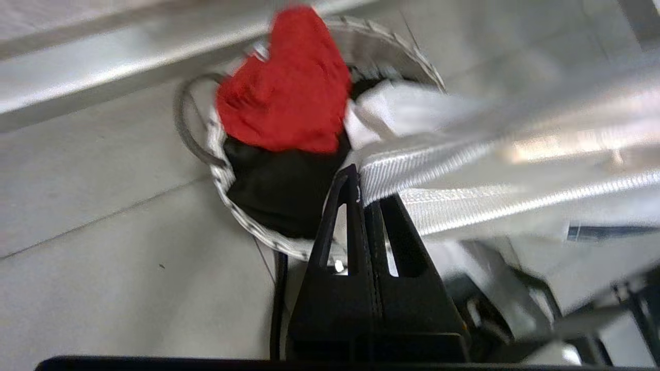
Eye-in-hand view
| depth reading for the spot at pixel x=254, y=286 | 77 cm |
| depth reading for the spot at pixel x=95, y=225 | 72 cm |
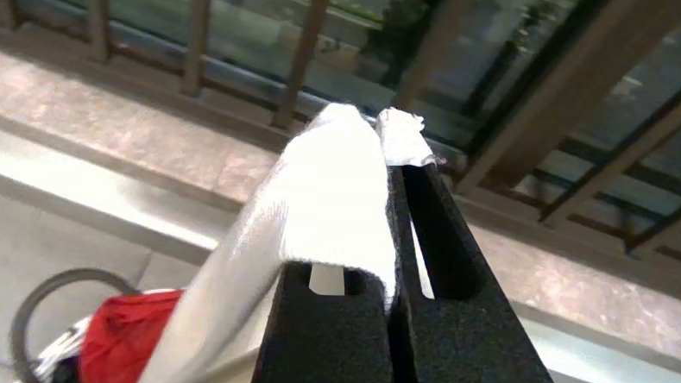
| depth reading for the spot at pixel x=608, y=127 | 66 cm |
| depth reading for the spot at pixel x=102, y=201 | 89 cm |
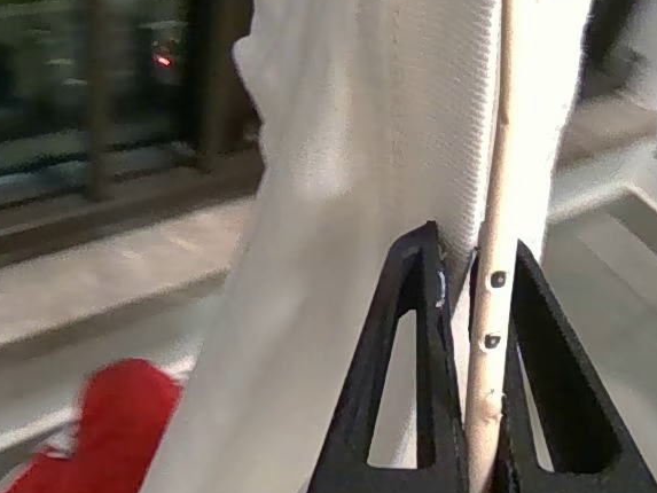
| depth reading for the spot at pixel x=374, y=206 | 15 cm |
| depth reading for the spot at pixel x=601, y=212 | 151 cm |
